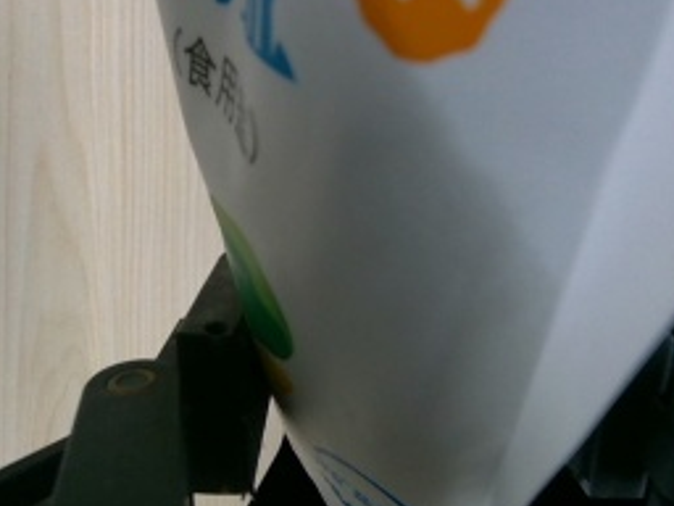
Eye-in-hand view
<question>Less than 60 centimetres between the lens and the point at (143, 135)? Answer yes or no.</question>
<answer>Yes</answer>
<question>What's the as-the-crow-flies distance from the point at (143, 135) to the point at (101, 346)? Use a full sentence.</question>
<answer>Taking depth into account, the point at (143, 135) and the point at (101, 346) are 9.4 centimetres apart.</answer>
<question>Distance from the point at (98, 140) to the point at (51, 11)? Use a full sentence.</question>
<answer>The Euclidean distance from the point at (51, 11) to the point at (98, 140) measures 5.0 centimetres.</answer>
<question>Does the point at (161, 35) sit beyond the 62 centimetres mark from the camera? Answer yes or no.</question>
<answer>No</answer>
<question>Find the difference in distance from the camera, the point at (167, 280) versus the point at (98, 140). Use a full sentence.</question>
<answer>How much farther the point at (167, 280) is than the point at (98, 140) from the camera: 6.8 centimetres.</answer>
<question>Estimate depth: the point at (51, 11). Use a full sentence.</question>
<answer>From where the picture was taken, the point at (51, 11) is about 19.3 centimetres away.</answer>
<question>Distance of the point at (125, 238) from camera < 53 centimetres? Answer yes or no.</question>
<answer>Yes</answer>
